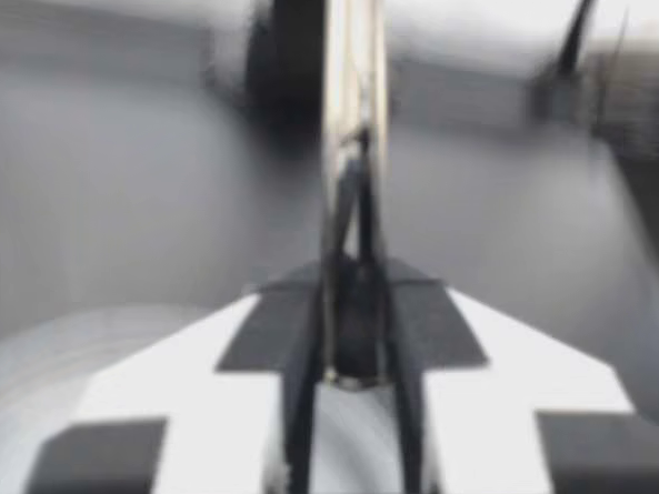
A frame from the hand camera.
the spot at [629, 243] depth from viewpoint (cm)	60.7
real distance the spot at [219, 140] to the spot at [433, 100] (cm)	26.2
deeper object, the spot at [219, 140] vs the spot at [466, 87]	spot at [466, 87]
